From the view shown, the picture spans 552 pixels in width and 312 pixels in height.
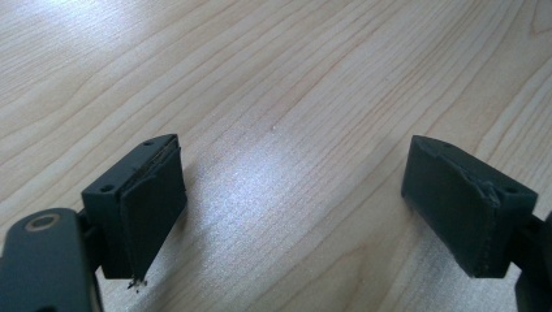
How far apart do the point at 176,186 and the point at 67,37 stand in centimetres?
10.6

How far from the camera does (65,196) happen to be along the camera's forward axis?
0.101m

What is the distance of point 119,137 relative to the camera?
11.1cm

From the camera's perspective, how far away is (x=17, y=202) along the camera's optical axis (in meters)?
0.100

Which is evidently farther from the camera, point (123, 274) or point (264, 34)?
point (264, 34)

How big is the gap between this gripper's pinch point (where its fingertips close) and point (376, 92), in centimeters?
4.7

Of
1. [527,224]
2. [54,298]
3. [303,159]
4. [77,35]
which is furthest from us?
[77,35]

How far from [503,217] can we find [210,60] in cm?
11.9

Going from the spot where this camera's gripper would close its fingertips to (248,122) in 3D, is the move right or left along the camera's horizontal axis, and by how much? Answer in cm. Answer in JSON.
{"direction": "left", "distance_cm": 2.1}

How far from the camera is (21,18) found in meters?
0.137

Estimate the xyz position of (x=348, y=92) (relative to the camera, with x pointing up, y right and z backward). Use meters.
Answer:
(0.028, 0.031, -0.123)

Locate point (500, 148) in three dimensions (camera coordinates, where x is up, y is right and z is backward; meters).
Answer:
(0.003, 0.090, -0.113)

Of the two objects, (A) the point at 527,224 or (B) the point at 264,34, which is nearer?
(A) the point at 527,224

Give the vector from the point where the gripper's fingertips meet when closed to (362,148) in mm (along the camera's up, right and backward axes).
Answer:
(5, 24, 0)

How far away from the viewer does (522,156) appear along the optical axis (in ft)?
0.366

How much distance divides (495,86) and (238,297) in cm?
13.9

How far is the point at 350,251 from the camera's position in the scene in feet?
0.314

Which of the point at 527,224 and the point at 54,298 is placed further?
the point at 527,224

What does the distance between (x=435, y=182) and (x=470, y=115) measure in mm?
60

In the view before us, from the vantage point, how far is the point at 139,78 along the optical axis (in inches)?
4.86

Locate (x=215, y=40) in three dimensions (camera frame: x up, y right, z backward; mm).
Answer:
(55, -29, -133)

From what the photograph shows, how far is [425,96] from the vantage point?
12.3 centimetres

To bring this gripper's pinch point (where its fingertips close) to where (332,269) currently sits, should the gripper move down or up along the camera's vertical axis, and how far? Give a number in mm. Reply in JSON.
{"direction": "down", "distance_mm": 36}

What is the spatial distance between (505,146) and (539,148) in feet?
0.043

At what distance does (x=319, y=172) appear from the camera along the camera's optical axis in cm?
10.7

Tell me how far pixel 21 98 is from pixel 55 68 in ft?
0.061

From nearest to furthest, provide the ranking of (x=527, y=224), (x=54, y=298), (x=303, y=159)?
1. (x=54, y=298)
2. (x=527, y=224)
3. (x=303, y=159)
